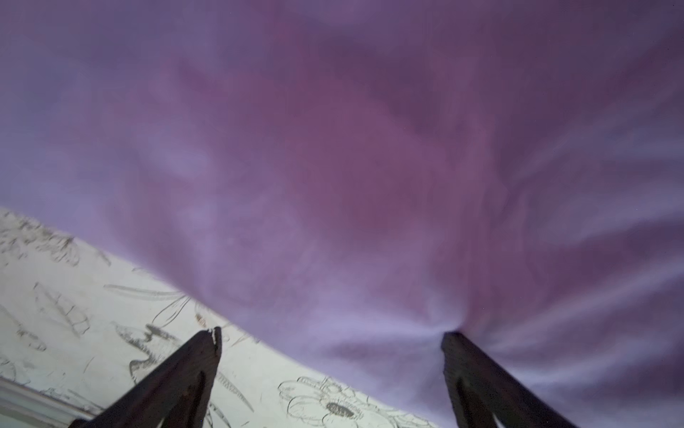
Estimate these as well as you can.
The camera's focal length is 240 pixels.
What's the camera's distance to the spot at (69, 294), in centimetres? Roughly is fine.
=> 16 cm.
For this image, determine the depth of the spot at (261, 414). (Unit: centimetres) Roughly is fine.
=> 20 cm.
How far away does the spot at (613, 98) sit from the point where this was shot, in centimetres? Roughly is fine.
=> 6 cm.
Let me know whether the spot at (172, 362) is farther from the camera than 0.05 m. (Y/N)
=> Y.
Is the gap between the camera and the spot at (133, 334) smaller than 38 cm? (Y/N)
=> Y.
